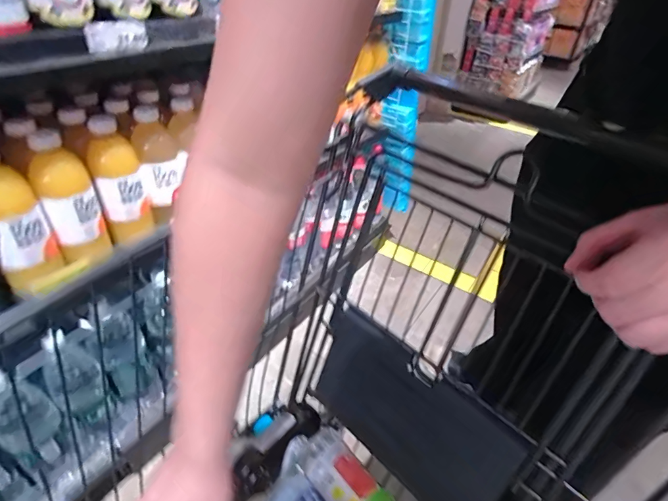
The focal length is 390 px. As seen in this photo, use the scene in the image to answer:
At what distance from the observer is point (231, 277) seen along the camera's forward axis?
0.932 feet

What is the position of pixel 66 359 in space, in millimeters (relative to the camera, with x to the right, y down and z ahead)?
(-525, 215, 807)

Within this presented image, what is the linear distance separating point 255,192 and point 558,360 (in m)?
0.307

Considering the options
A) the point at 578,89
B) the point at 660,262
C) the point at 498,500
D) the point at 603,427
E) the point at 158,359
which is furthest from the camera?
the point at 158,359

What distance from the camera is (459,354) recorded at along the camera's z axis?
41.6cm

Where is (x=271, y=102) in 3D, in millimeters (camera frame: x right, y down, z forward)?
(-36, -86, 232)

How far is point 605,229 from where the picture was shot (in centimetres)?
28.8

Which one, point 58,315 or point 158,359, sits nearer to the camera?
point 58,315

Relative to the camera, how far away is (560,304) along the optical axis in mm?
346

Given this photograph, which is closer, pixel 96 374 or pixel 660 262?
pixel 660 262

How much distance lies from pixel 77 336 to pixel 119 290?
0.376ft

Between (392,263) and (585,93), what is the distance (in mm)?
319

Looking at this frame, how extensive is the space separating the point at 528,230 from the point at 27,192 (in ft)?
2.390

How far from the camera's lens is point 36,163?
2.076 ft

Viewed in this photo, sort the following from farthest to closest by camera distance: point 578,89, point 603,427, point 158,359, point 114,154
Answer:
point 158,359, point 114,154, point 578,89, point 603,427

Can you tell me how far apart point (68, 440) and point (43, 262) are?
40.3 centimetres

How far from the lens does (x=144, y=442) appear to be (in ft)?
3.150

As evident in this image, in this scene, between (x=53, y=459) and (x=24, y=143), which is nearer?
(x=24, y=143)

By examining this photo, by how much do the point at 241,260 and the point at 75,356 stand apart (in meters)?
0.734

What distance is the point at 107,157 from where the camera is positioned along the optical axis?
0.722 meters

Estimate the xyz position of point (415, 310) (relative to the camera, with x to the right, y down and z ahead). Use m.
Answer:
(0.094, 0.069, 0.447)

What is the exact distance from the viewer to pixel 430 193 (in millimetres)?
430

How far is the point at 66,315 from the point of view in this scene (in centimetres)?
77.7
